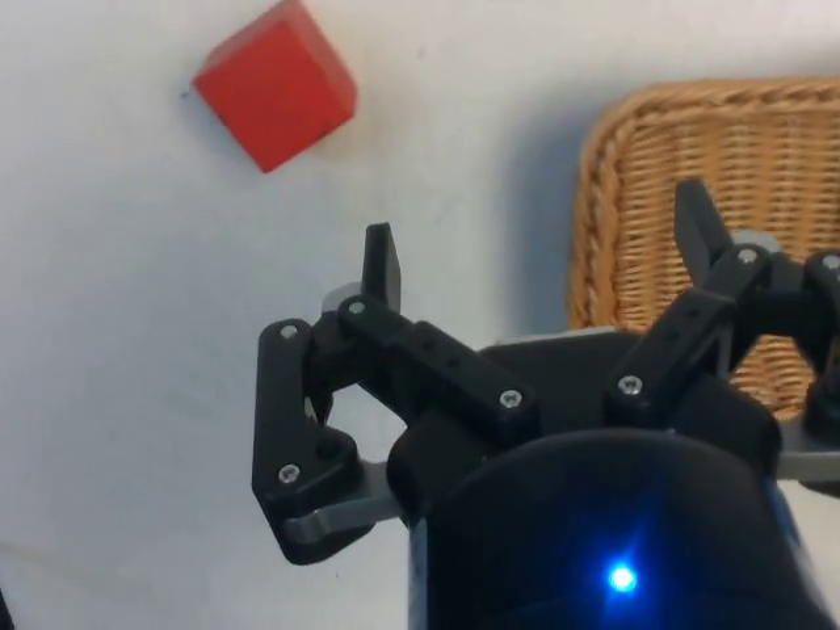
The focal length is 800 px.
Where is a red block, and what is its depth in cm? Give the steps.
Location: (277, 84)
Edge pixels: (238, 32), (316, 142)
Span in the image = √((316 − 238)² + (142 − 32)²) = 135 px
Real span ≈ 5.9 cm
Depth = focal length × real span / span in the image = 800 × 5.9 / 135 = 35.0 cm
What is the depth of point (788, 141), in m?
0.393
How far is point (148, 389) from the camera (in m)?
0.475
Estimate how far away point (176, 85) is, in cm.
38.1
